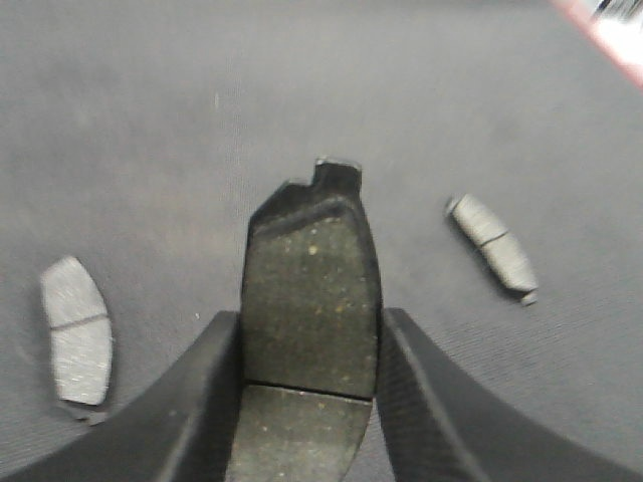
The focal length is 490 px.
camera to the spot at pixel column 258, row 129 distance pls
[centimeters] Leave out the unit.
47.0
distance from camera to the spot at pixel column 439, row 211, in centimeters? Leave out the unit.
46.2
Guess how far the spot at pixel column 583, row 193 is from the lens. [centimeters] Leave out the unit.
52.5
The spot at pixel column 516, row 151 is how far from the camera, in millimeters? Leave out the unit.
541
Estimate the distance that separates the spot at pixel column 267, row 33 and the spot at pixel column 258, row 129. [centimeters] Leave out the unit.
15.5
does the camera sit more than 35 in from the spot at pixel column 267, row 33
no
